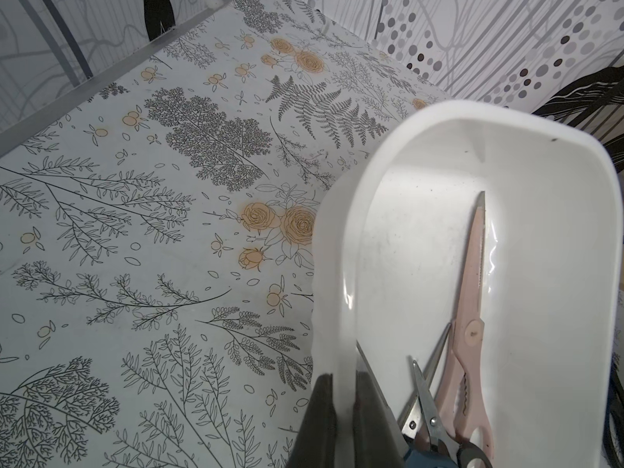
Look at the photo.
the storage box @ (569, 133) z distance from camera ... 101 mm
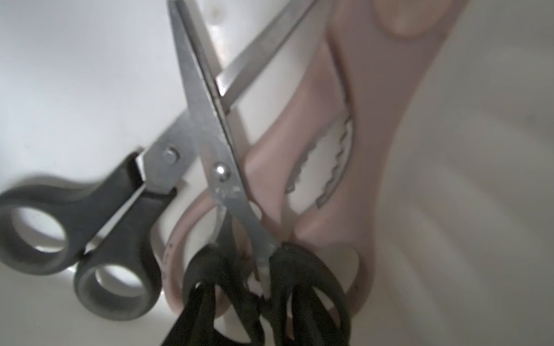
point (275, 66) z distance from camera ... 77 mm
